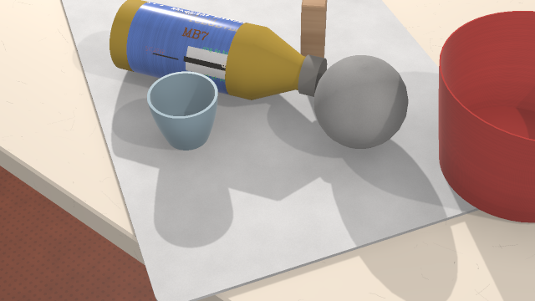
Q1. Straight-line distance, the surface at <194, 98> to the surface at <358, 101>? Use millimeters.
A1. 130

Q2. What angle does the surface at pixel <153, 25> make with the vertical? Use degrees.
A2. 63

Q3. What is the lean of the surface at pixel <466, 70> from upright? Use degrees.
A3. 8

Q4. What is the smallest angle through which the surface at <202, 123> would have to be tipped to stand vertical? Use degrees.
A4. 9

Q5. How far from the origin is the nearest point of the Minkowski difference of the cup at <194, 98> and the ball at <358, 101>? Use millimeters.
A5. 69

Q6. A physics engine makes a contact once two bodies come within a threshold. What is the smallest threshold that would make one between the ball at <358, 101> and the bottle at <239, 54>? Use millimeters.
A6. 4

